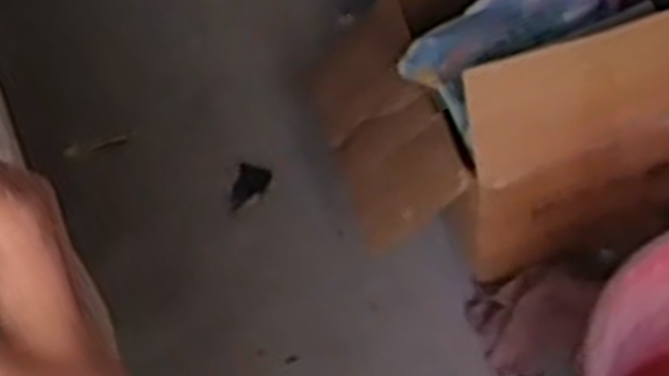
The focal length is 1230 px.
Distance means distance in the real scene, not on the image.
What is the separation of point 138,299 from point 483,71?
557 mm

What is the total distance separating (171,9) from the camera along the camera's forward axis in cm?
189.1

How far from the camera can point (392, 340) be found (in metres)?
1.605

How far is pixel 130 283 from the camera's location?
1634mm

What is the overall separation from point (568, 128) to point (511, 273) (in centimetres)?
25.1

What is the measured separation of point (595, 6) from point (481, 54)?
164 mm

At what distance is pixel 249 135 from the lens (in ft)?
5.937

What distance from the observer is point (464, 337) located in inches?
62.83

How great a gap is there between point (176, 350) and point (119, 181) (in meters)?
0.295

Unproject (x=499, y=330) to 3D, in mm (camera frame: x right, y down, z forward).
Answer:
(212, 184, 1589)

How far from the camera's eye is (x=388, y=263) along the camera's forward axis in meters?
1.640

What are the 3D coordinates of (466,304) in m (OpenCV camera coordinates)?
(0.173, 0.154, 1.617)

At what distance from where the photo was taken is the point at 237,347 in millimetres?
1585

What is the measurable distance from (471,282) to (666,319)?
0.899 feet

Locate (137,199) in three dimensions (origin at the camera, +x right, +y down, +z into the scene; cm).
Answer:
(-28.1, 1.6, 173.3)

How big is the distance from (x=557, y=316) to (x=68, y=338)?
4.329ft

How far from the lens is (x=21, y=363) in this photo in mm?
311

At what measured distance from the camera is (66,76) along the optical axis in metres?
1.785

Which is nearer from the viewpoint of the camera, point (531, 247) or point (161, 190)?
point (531, 247)
